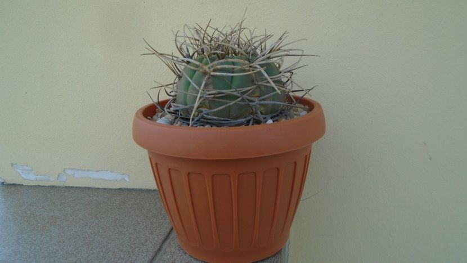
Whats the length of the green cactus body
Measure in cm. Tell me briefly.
Looks like 11.6 cm.
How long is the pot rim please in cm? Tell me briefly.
Probably 19.2 cm.
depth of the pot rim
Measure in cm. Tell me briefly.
38.7 cm, roughly.
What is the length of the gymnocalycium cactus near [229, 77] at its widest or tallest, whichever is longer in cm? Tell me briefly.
Somewhere around 18.4 cm.
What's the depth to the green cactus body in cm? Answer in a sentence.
That's 41.4 cm.
